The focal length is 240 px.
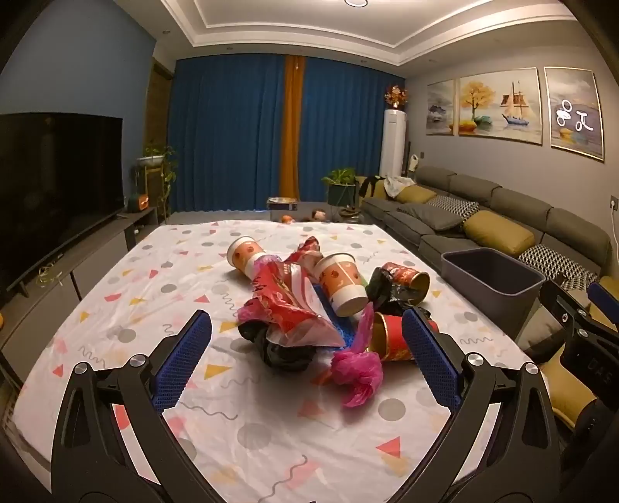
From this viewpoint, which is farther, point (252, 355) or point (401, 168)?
point (401, 168)

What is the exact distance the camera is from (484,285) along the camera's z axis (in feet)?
1.145

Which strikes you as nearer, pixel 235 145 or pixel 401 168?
pixel 235 145

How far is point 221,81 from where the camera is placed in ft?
8.560

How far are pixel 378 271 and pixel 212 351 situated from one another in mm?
258

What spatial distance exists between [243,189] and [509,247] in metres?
3.217

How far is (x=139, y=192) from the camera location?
193.9 cm

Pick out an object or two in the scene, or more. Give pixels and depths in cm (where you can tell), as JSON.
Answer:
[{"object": "red can", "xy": [410, 281], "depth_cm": 36.3}, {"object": "television", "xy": [50, 186]}, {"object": "black bag", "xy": [282, 348], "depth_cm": 23.1}, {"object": "red-and-clear plastic bag", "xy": [286, 306]}, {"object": "knotted pink bag", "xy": [356, 368], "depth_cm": 22.1}]

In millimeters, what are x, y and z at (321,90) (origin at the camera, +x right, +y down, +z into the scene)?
(209, -2294, 2913)

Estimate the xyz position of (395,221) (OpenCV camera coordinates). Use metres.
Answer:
(0.814, -0.229, 2.070)

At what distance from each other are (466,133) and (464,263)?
2476mm

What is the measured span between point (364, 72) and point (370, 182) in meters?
1.915

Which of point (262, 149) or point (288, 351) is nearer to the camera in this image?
point (288, 351)

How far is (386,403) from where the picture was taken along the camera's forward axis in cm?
21.0

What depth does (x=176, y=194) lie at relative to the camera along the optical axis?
3.065 m

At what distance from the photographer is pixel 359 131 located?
323.6 cm

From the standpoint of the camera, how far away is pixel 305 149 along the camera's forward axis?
321.0 centimetres

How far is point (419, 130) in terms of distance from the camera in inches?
114.41
